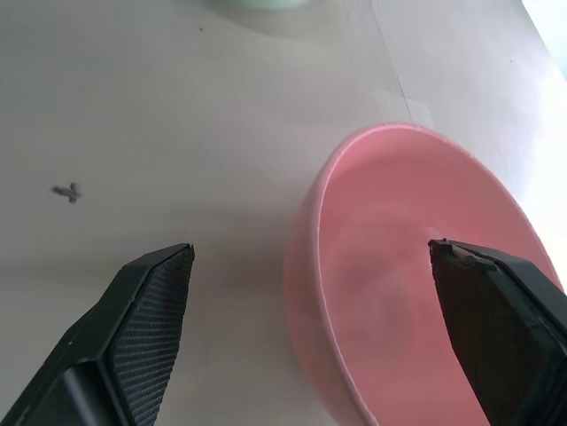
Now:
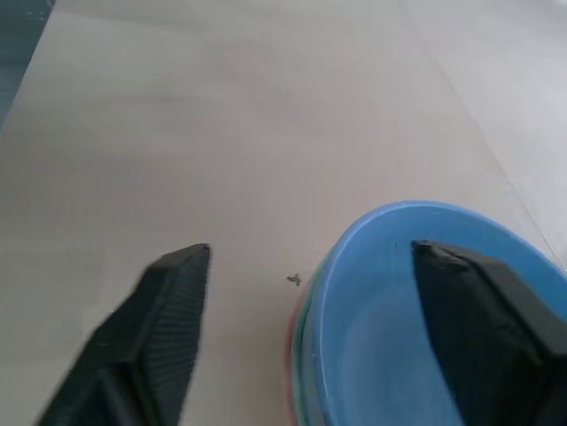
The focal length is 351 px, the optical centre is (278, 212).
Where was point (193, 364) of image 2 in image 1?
on the gripper
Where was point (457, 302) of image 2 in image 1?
on the gripper
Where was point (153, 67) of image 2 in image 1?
out of view
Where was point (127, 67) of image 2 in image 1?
out of view
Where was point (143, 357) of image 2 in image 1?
on the gripper
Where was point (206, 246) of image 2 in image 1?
on the gripper
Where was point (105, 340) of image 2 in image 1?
on the gripper
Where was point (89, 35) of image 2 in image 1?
out of view
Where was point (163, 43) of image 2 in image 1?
out of view
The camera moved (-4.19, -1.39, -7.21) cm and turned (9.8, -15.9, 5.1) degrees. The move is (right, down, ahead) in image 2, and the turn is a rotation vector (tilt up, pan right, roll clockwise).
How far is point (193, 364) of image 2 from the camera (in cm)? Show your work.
Match in image 1: it moves with the camera, so can't triangulate
Depth by eye ≈ 8.3 cm
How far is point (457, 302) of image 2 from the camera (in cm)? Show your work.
Match in image 1: it moves with the camera, so can't triangulate
Depth by eye ≈ 7.5 cm
